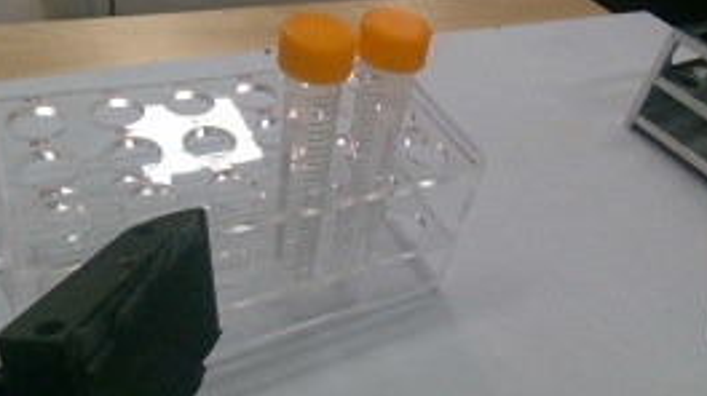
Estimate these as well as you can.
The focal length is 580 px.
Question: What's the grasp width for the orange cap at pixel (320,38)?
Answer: It measures about 20 millimeters.

